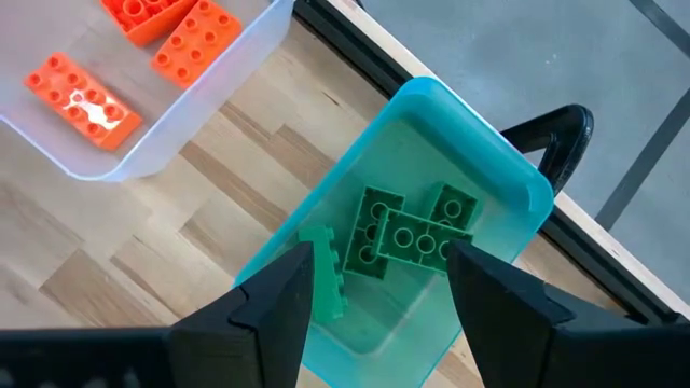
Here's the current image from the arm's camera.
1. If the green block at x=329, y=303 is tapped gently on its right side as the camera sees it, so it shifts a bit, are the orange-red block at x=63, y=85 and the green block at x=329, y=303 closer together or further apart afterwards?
closer together
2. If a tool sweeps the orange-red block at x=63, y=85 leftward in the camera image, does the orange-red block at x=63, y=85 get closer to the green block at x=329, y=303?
no
